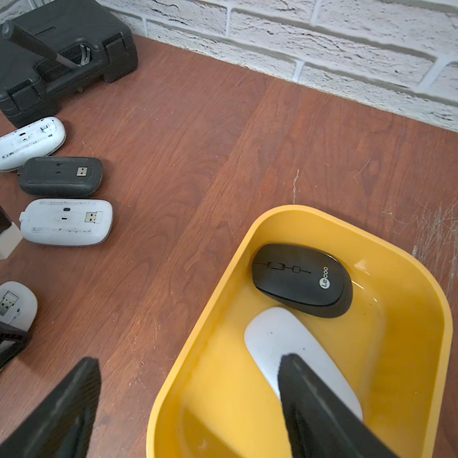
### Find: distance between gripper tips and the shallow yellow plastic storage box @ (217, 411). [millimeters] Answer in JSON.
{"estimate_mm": 175}

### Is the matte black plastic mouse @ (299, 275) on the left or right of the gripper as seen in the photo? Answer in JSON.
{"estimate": "right"}

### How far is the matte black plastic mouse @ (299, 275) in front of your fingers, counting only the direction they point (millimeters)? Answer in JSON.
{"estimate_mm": 141}

